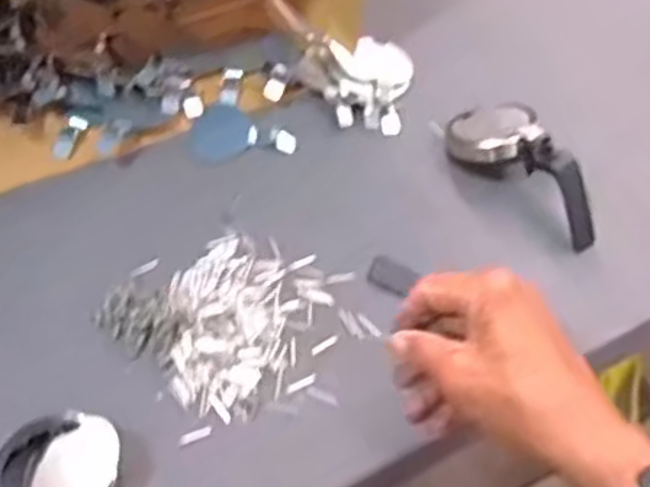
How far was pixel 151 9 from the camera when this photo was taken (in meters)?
0.692

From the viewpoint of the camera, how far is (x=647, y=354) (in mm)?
1443

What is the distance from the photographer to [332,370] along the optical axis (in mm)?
547

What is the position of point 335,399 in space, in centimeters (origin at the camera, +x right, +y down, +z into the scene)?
(0.4, 9.2, 53.6)

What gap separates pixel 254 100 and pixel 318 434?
26.4cm

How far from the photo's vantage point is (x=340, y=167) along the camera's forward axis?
65.5 centimetres

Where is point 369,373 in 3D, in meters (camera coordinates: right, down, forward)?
(0.025, 0.078, 0.546)

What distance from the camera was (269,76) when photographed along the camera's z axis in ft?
2.173

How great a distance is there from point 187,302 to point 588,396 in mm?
253

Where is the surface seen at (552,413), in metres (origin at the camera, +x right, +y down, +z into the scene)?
(0.104, 0.076, 0.420)

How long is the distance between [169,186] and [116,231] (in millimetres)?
53

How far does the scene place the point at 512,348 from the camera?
0.435 meters

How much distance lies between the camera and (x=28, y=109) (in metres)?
0.607

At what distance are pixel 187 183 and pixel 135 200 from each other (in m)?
0.041

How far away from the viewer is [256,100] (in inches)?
25.66

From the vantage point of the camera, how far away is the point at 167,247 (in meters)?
0.609

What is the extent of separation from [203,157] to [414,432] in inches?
9.88
